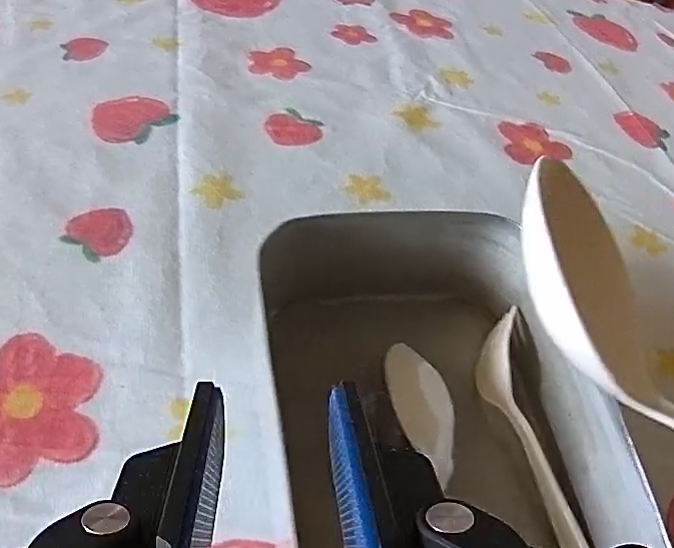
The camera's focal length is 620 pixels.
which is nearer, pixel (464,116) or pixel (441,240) pixel (441,240)
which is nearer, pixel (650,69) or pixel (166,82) pixel (166,82)
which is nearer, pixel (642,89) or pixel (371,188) pixel (371,188)
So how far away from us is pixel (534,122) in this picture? 41.3 cm
